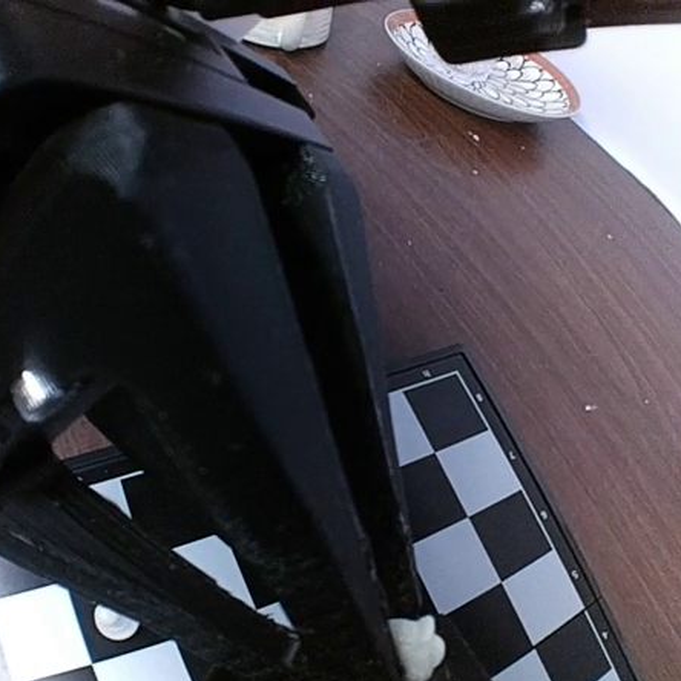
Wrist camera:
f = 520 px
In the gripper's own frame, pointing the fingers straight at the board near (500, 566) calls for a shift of 67 millimetres right and 70 millimetres down.
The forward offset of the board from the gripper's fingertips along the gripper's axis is 86 millimetres.
